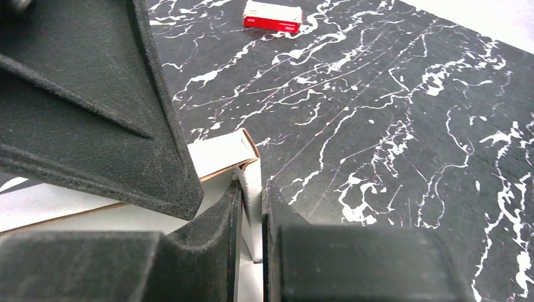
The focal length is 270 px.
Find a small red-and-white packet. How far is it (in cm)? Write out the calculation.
Location: (272, 16)
Opposite edges: (243, 13), (302, 21)
Span in the image = √((302 − 243)² + (21 − 13)²) = 60 px
Actual span ≈ 7.3 cm
Depth = focal length × actual span ÷ span in the image = 270 × 7.3 ÷ 60 = 32.9 cm
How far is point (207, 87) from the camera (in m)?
0.27
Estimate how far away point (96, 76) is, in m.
0.08
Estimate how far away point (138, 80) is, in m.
0.09
